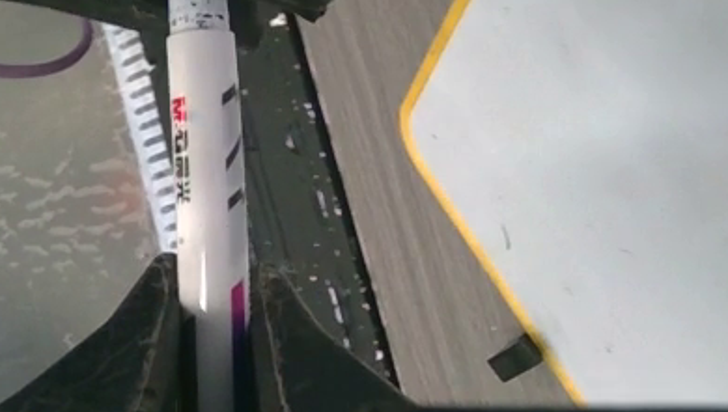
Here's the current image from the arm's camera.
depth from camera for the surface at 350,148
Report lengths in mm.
449 millimetres
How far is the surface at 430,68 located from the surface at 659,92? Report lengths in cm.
12.5 centimetres
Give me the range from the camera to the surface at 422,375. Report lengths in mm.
443 millimetres
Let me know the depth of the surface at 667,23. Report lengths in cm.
23.8 centimetres
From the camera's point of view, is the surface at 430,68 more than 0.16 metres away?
Yes
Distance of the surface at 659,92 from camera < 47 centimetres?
Yes
